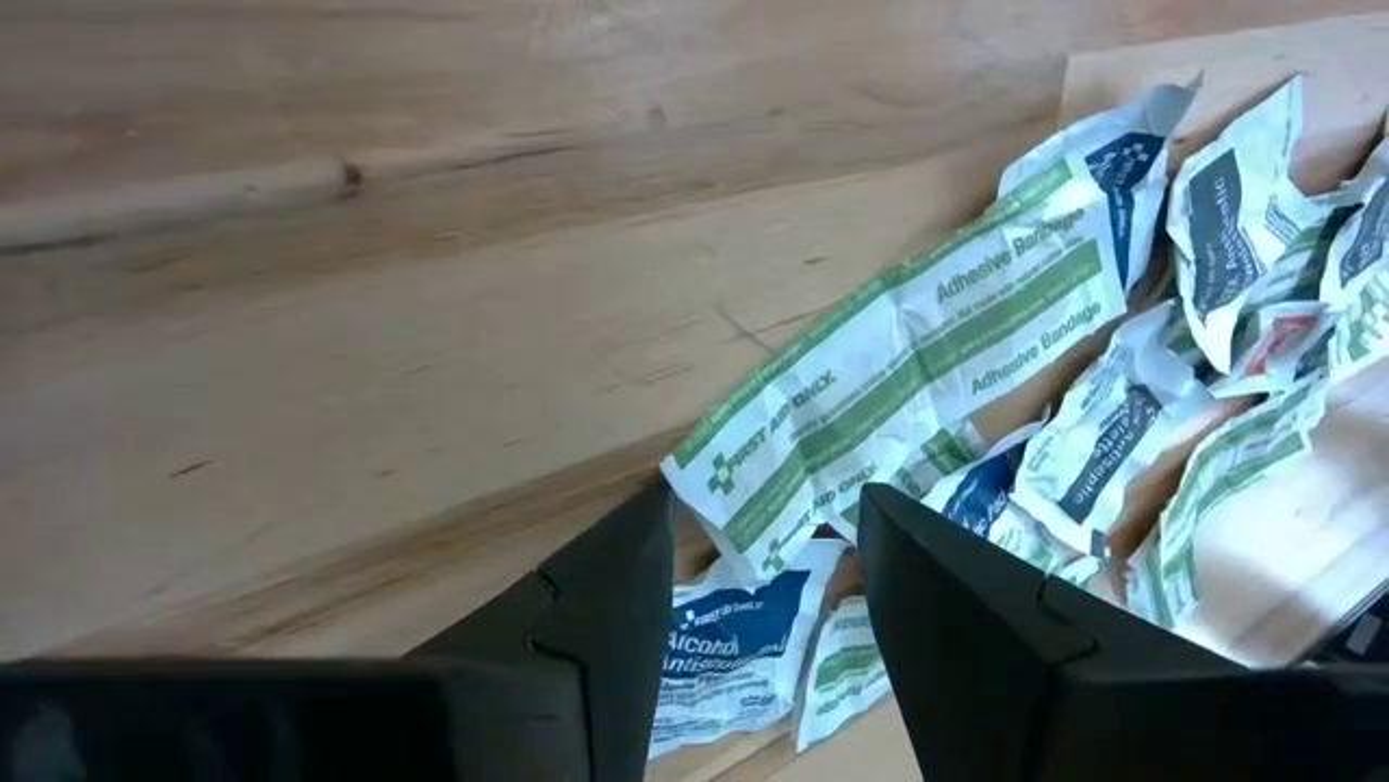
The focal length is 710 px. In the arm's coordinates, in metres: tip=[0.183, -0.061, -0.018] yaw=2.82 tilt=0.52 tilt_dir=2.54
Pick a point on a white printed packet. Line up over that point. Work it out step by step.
White printed packet: at (784, 433)
Going straight down, the gripper lands at: (753, 508)
Gap right in the image ≈ 0.007 m
Gap up in the image ≈ 0.011 m
Image right, in the arm's axes = (cos(yaw), sin(yaw)) = (cos(2.82), sin(2.82)) = (-0.949, 0.316)
Image up, in the arm's axes = (-sin(yaw), cos(yaw)) = (-0.316, -0.949)
Move = gap right × image right + gap up × image up = 0.007 × (-0.949, 0.316) + 0.011 × (-0.316, -0.949) = (-0.010, -0.008) m
Goal = tip + move = (0.183, -0.061) + (-0.010, -0.008) = (0.173, -0.069) m
Length of the move = √((-0.010)² + (-0.008)²) = 0.013 m
Lined up to begin with (within 0.02 m)? 0.013 < 0.02, so yes
